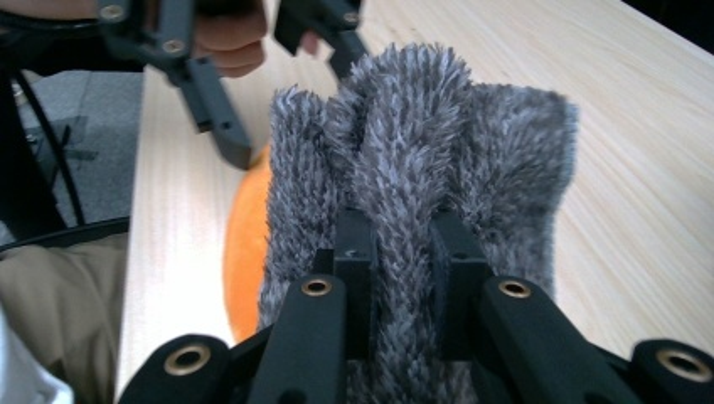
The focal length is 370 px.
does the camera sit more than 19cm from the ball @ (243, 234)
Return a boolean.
false
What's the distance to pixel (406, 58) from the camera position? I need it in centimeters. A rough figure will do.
9cm
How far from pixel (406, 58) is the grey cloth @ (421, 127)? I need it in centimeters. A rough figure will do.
2cm
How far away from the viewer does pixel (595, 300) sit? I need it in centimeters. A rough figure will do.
22cm
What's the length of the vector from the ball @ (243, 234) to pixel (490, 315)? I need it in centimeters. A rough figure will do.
10cm
